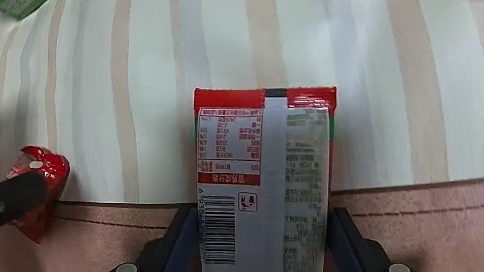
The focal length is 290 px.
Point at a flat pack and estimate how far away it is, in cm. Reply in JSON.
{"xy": [263, 211], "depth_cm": 10.9}
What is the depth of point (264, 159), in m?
0.108
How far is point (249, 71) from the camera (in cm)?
13.4
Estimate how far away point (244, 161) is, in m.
0.109
